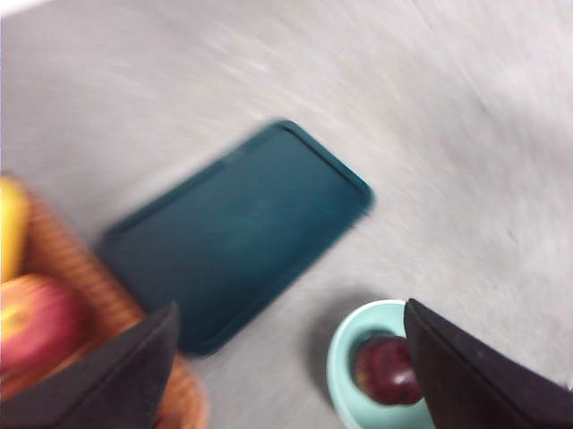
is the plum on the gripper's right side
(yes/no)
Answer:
yes
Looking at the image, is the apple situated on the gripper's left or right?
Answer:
left
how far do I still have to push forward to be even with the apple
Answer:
5.5 in
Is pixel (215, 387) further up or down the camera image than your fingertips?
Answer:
down
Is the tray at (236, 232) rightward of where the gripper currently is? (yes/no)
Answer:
no
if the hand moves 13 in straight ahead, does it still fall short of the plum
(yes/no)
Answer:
no
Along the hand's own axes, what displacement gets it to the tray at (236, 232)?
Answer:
2.4 in left, then 3.8 in down, then 11.3 in forward
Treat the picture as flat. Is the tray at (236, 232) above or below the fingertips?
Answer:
above
